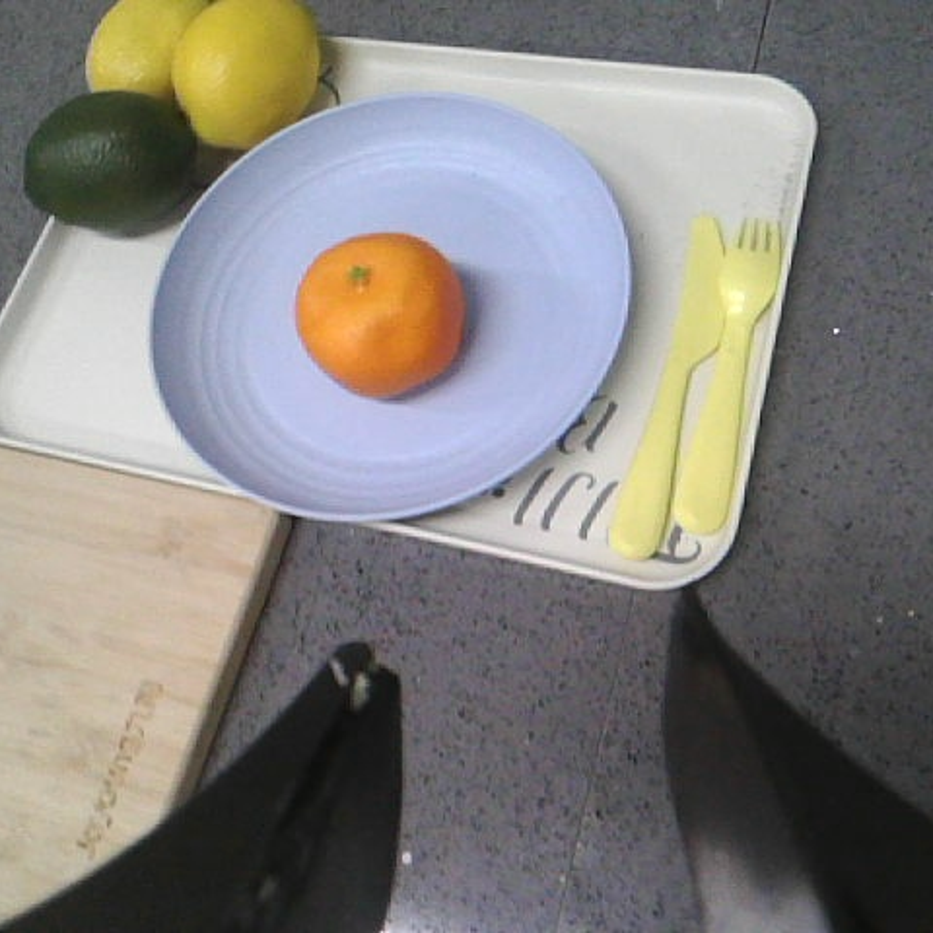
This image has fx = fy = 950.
Query: Physically speaking, which is wider, the plate seen at (455, 170) or the orange seen at (381, 302)?
1: the orange
2: the plate
Result: 2
Query: As the camera sees it, how much left or right, up or down, and forward or back does the plate seen at (455, 170) need to travel to get to the orange seen at (381, 302)?
1: right by 2.6 cm, down by 8.2 cm, back by 9.6 cm
2: left by 2.6 cm, down by 8.2 cm, back by 9.6 cm
3: right by 2.6 cm, up by 8.2 cm, back by 9.6 cm
4: left by 2.6 cm, up by 8.2 cm, back by 9.6 cm
Result: 2
